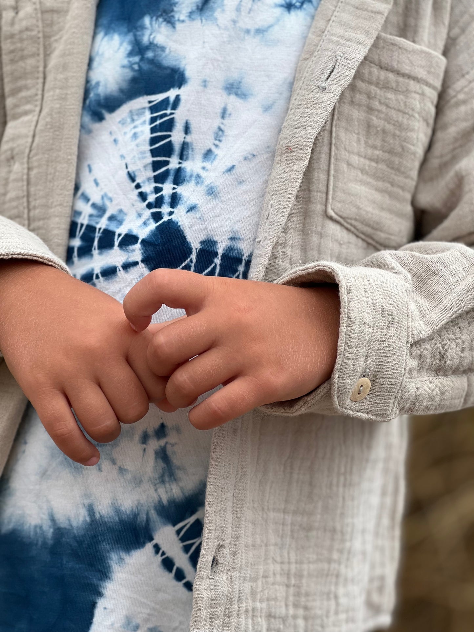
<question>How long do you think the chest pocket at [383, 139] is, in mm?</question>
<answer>about 103mm</answer>
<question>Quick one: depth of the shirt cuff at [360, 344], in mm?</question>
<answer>about 313mm</answer>
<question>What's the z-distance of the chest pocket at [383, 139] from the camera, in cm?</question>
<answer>about 38.7cm</answer>
